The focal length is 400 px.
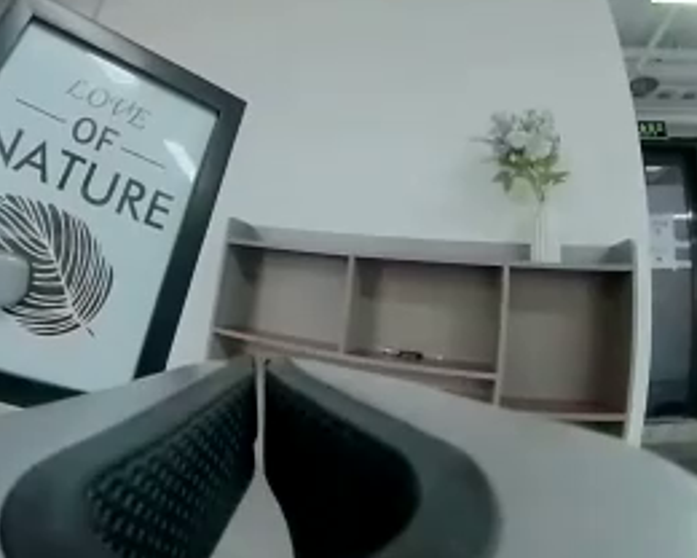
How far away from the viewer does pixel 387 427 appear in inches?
3.25

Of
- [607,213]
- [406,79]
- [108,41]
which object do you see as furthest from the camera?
[406,79]

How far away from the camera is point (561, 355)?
553 millimetres

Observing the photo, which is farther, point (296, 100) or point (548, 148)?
point (296, 100)

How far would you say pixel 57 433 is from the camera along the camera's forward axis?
64 millimetres

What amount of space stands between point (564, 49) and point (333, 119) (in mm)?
412

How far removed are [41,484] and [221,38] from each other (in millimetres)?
1002

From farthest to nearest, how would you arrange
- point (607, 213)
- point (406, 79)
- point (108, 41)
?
point (406, 79)
point (607, 213)
point (108, 41)

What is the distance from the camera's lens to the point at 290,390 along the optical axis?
4.04 inches

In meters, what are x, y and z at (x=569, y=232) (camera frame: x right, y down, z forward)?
(0.312, -0.052, 0.561)

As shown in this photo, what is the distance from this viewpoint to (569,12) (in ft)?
1.85

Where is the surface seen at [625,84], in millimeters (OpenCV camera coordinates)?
(441, -261, 536)

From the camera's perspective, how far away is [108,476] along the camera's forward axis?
5.9cm

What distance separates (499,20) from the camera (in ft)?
1.98

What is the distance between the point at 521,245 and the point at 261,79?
1.943ft

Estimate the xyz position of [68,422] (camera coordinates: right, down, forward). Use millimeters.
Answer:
(-52, 31, 69)

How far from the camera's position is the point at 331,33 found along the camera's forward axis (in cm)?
71.3

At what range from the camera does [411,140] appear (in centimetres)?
64.6

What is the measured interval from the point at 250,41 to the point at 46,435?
3.030 feet

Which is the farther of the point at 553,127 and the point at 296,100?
the point at 296,100

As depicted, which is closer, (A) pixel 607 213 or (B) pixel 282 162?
(A) pixel 607 213

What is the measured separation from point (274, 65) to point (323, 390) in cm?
81.5
